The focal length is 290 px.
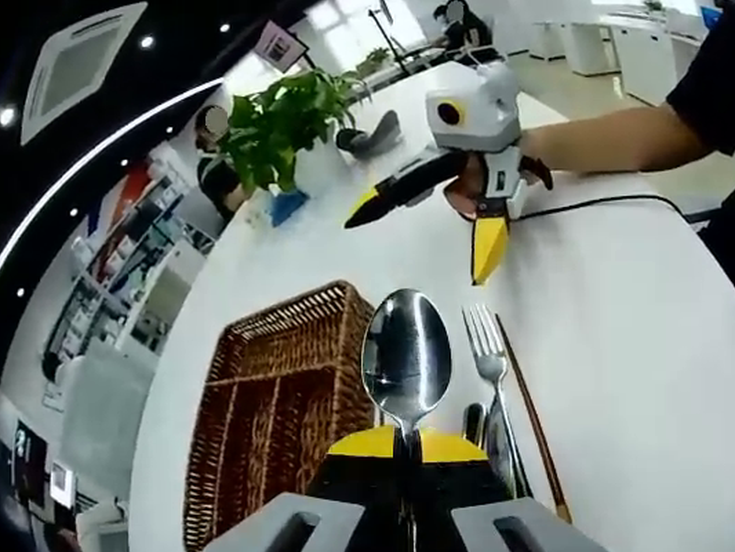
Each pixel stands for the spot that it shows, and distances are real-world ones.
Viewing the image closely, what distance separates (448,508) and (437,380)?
2.31 inches

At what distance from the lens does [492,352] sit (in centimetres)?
16.0

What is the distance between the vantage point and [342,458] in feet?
0.270

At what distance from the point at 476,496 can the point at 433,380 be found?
5.4 centimetres

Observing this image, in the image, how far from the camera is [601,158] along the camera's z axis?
0.218 m

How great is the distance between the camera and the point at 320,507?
54 millimetres

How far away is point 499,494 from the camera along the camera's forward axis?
0.186 feet

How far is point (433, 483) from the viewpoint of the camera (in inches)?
2.59

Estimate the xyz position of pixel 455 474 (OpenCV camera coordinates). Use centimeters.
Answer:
(2.4, 5.9, 6.9)

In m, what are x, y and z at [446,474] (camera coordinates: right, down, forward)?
(0.021, 0.059, 0.070)

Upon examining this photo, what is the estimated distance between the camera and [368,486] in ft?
0.218

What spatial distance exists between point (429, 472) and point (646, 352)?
6.30 inches

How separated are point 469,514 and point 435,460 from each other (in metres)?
0.030

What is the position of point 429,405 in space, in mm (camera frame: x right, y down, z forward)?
(23, 50, 104)

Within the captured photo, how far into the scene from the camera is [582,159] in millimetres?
228

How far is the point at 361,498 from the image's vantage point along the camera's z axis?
0.060 metres
